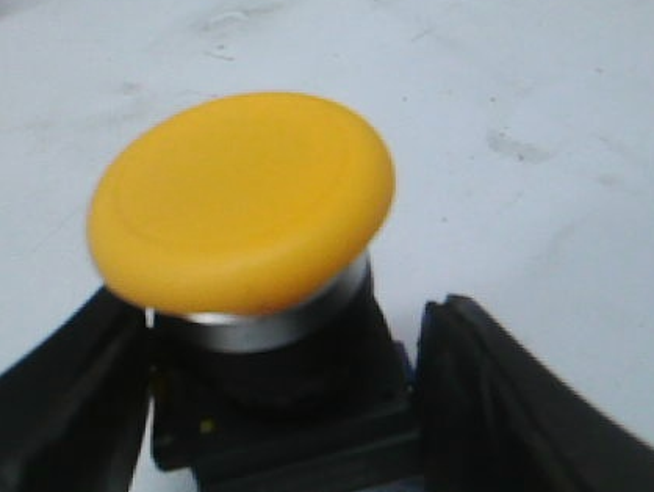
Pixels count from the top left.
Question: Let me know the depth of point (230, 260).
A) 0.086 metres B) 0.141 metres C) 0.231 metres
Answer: A) 0.086 metres

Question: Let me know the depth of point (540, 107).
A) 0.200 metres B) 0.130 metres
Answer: A) 0.200 metres

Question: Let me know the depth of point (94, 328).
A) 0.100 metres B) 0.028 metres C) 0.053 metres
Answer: A) 0.100 metres

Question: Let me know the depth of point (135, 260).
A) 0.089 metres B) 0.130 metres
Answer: A) 0.089 metres

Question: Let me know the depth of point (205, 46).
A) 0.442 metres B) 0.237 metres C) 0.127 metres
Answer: B) 0.237 metres

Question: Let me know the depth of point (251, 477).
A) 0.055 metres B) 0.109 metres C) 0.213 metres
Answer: B) 0.109 metres

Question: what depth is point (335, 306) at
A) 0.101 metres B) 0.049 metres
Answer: A) 0.101 metres

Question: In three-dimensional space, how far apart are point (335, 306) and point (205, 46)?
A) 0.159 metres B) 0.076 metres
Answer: A) 0.159 metres

